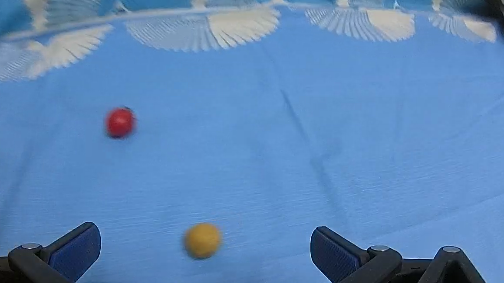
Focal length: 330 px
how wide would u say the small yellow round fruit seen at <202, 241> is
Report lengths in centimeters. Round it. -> 3 cm
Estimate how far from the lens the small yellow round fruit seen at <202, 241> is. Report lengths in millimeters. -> 227 mm
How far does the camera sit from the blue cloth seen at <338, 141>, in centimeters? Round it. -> 31 cm
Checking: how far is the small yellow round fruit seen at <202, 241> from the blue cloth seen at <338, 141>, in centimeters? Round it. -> 18 cm
